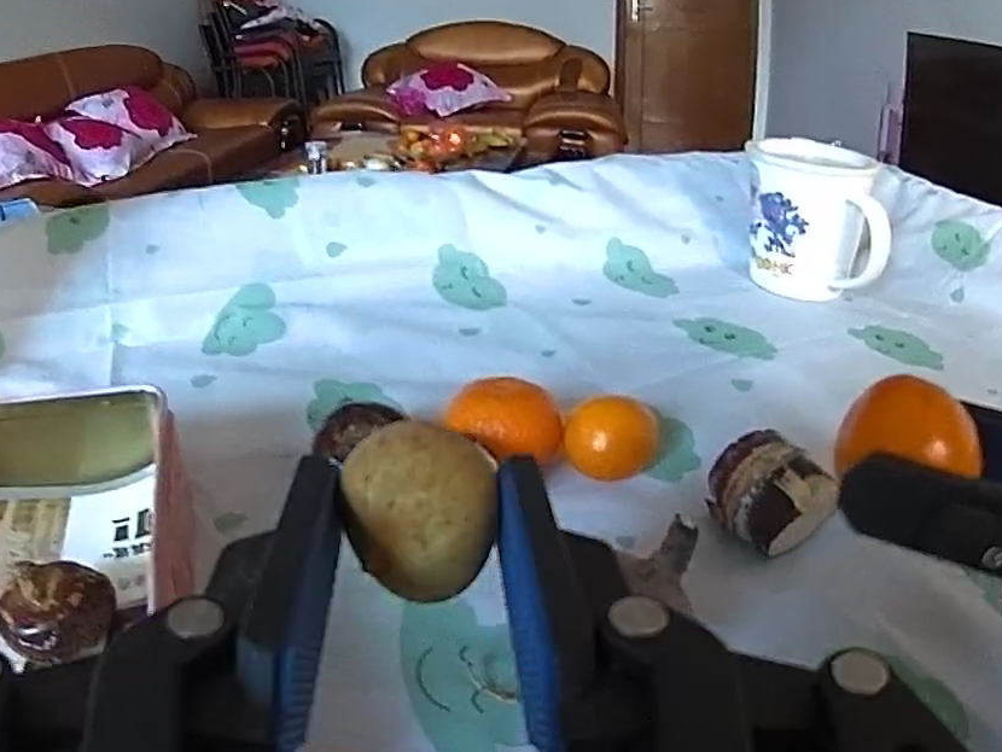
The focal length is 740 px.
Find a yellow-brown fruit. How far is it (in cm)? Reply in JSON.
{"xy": [418, 506], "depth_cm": 10.6}
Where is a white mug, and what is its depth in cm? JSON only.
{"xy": [808, 216], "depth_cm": 43.4}
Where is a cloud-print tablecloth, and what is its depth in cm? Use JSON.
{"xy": [319, 289], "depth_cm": 46.1}
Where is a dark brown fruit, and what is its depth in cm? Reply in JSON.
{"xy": [56, 608], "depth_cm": 18.9}
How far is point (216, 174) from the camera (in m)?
2.902
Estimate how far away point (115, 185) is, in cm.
243.7
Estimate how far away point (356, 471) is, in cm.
11.1
